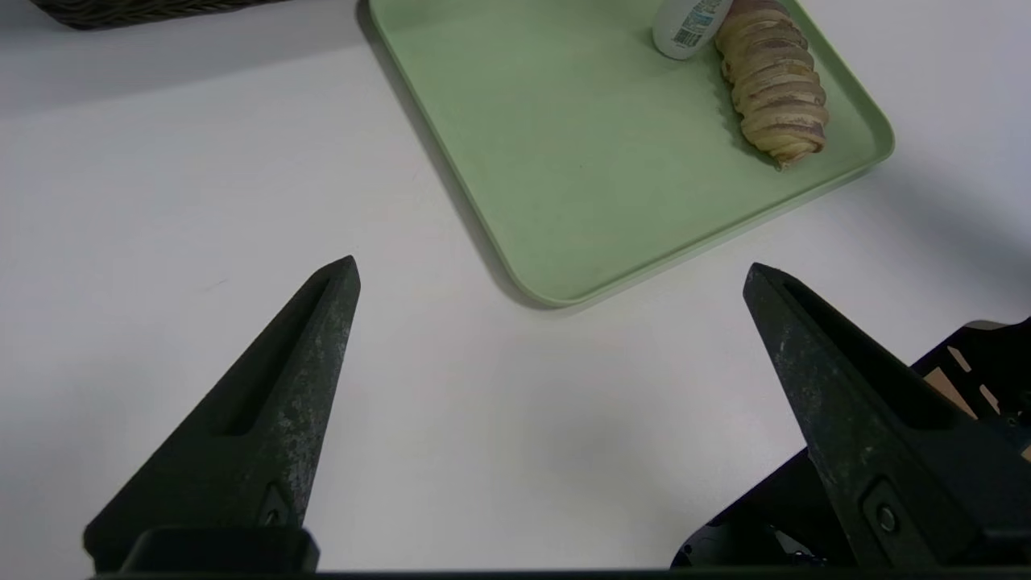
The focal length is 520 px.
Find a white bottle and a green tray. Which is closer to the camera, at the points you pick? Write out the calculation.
White bottle: at (674, 33), depth ≈ 39.5 cm
Green tray: at (614, 174), depth ≈ 35.9 cm
Compare the depths: 35.9 < 39.5
Answer: green tray
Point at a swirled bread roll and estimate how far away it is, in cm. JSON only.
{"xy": [778, 95], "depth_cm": 37.5}
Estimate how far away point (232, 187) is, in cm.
29.2
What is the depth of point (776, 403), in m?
0.33
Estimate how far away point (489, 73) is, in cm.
36.3
